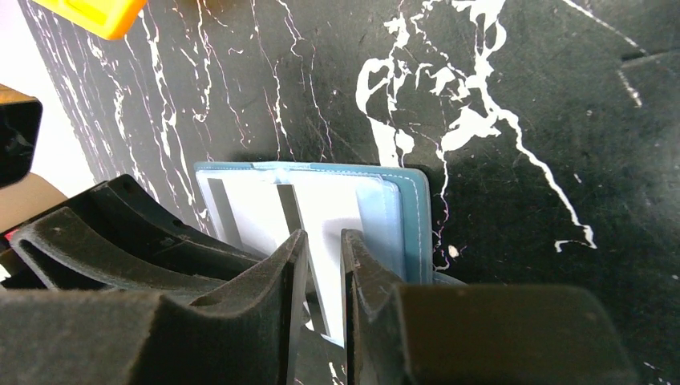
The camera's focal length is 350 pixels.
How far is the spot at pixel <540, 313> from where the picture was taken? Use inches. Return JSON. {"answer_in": 1.3}
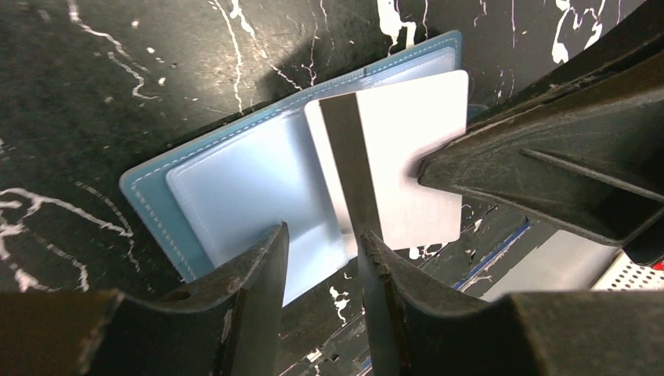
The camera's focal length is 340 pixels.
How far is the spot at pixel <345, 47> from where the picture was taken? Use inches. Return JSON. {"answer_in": 5.4}
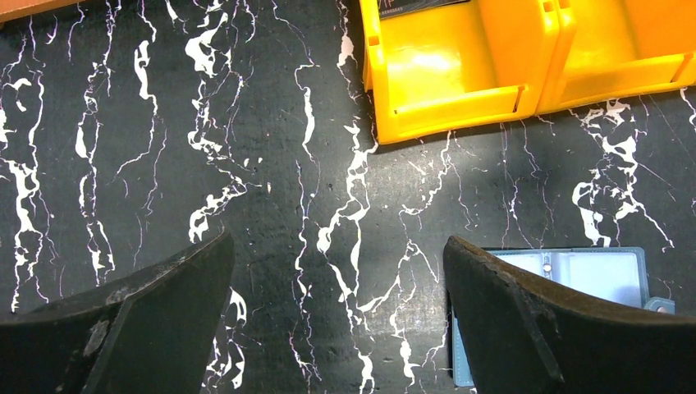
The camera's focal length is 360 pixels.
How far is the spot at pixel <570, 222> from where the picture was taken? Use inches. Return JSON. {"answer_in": 11.4}
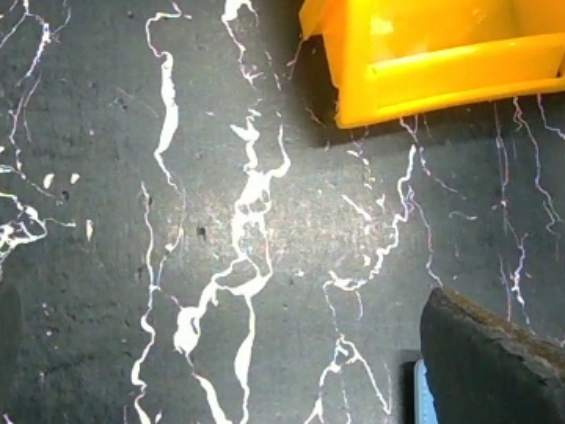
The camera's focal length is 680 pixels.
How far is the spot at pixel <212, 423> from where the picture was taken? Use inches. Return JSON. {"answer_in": 11.7}
